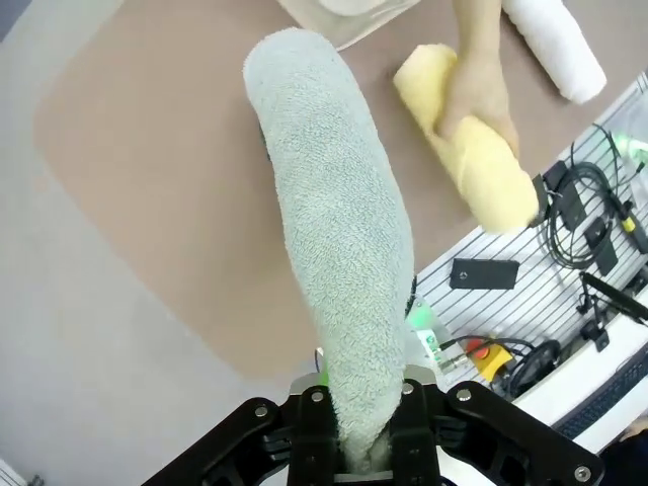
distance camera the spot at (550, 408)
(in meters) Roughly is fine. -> 0.75 m
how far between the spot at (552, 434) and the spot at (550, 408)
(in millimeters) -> 927 mm
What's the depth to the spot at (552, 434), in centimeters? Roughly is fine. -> 8 cm
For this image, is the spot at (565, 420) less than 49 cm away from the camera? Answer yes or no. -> no
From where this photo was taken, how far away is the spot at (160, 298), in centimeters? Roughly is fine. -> 53 cm
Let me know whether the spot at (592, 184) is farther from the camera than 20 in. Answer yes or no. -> yes
